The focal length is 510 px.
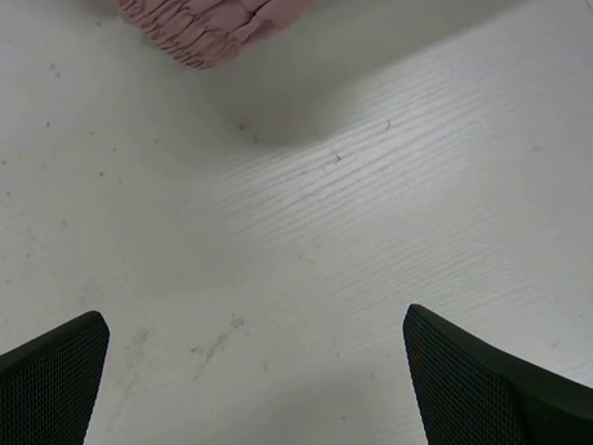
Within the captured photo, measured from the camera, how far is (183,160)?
1.121 feet

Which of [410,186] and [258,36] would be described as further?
[410,186]

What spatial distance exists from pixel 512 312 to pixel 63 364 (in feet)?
0.91

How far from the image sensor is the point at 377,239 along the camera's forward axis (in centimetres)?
32.6

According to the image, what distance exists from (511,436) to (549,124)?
28.6 centimetres

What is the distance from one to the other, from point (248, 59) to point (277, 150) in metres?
0.07

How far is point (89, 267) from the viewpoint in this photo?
0.34m

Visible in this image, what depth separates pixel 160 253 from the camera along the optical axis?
33.8cm

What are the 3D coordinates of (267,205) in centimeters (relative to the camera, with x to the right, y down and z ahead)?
(-1.9, -1.1, 33.4)

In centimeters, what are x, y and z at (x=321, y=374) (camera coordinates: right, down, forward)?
(1.6, 9.8, 32.2)

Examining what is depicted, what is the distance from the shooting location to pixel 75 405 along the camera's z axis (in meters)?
0.12

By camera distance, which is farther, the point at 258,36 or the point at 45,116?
the point at 45,116

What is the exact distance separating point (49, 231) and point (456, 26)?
0.30m

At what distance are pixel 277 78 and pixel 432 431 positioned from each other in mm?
267

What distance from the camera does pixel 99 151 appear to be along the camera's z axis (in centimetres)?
34.8

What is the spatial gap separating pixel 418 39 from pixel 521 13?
0.07 meters

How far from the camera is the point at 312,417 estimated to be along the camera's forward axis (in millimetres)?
320

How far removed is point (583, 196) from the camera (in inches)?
12.50

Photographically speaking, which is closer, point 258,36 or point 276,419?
point 258,36

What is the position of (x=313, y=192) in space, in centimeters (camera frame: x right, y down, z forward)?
(1.1, -1.9, 33.2)

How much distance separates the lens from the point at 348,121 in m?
0.33
